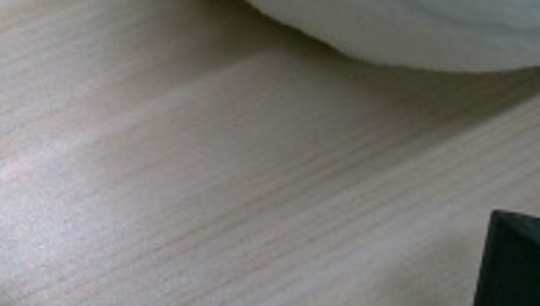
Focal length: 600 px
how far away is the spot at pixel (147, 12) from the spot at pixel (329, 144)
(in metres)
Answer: 0.050
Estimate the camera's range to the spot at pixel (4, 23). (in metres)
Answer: 0.127
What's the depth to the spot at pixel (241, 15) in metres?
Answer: 0.137
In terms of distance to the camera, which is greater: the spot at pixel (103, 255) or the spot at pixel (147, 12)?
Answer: spot at pixel (147, 12)
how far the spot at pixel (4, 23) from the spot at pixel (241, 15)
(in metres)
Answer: 0.053
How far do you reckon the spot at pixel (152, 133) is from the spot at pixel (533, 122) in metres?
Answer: 0.076
